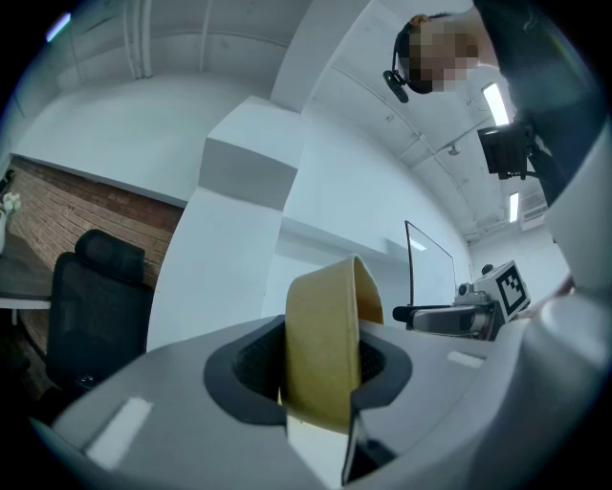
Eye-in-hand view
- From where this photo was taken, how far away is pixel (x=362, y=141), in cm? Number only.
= 135.8
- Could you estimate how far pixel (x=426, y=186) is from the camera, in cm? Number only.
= 198.8
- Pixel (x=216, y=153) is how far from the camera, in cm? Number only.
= 46.8
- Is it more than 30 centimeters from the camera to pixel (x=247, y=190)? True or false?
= true
